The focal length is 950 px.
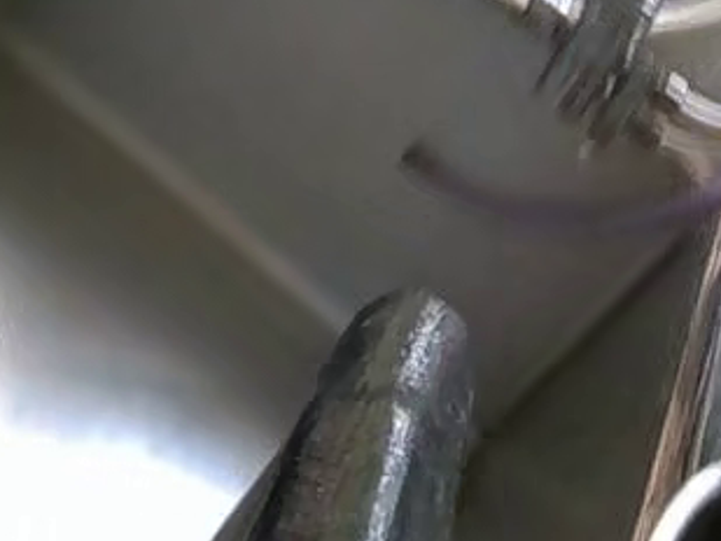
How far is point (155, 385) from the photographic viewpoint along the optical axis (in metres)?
0.501

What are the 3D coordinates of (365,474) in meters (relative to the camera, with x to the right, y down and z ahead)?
(0.000, 0.014, 0.064)

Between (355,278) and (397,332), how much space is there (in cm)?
49.5

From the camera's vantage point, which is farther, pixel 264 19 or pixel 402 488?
pixel 264 19

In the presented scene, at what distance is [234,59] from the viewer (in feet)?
1.830

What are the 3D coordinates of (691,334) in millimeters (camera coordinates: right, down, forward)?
(118, 23, 320)

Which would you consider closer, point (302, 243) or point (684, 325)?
point (684, 325)

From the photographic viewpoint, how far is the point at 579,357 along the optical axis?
45.9cm

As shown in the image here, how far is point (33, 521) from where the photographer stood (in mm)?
418

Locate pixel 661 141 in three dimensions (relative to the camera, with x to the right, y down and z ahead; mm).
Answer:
(121, -53, 365)

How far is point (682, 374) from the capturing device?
0.295m

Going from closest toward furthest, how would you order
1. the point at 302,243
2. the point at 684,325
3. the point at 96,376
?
the point at 684,325
the point at 96,376
the point at 302,243

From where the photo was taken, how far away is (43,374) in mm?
475

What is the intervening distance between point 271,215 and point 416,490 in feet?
1.729

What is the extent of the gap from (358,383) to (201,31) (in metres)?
0.515

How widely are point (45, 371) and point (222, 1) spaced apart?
0.225 meters

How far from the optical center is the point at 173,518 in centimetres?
45.1

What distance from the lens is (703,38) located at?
0.471 meters

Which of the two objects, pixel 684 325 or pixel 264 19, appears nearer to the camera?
pixel 684 325

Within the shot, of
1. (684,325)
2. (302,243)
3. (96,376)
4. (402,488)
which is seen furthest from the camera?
(302,243)

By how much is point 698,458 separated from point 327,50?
1.140 feet

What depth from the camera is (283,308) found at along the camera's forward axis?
585 mm

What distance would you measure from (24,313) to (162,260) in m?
0.092
